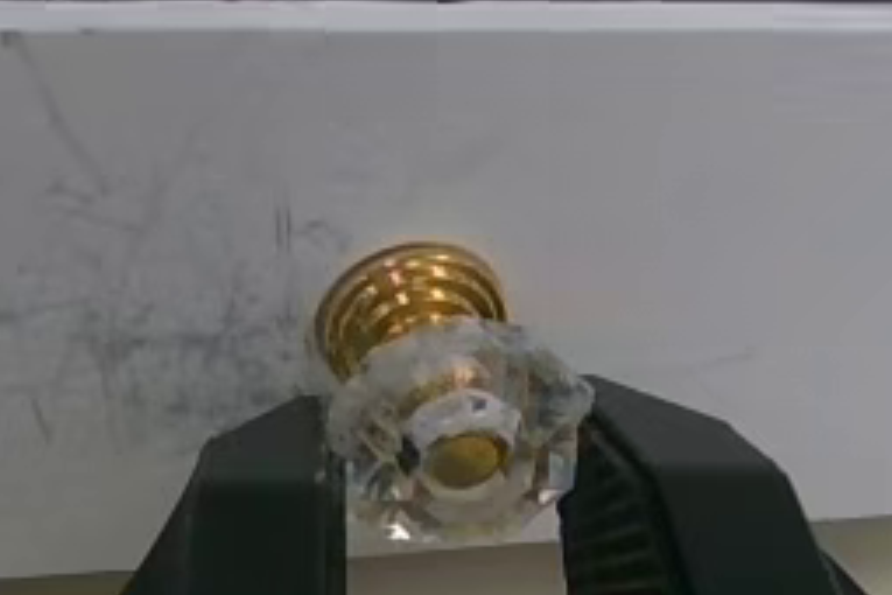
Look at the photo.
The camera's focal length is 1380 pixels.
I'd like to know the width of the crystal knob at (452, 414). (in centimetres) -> 1.6
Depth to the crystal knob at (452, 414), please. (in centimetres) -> 8.8
